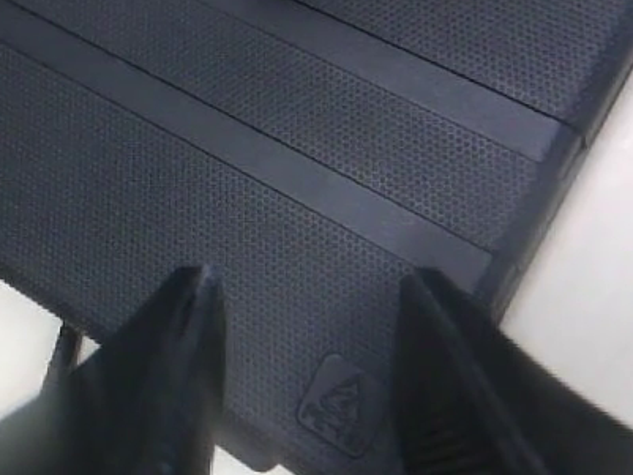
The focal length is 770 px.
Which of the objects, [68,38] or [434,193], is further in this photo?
[68,38]

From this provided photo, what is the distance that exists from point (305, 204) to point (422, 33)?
0.055 m

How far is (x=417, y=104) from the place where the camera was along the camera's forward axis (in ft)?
0.665

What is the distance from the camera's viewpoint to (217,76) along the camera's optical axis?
21.6cm

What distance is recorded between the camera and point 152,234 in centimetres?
21.7

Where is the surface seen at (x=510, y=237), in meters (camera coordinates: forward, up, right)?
(0.196, 0.000, 0.049)

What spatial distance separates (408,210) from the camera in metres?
0.201

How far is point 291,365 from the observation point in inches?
8.09

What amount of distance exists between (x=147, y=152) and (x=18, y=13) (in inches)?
2.53

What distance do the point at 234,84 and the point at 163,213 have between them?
0.135 feet

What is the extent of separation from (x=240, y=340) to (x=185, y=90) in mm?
71

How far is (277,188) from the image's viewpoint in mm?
210

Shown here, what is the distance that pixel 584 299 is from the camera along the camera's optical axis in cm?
24.4

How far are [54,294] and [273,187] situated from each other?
0.070 m

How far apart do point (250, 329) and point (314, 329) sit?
0.69 inches

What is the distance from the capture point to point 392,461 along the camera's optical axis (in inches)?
7.87

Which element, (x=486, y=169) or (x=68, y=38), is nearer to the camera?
(x=486, y=169)

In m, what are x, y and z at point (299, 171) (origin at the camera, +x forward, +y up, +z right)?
(0.209, 0.018, -0.005)

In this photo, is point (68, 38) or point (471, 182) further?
point (68, 38)

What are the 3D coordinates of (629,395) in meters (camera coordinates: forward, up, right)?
(0.238, -0.046, 0.092)

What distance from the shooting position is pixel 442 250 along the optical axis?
0.651 feet
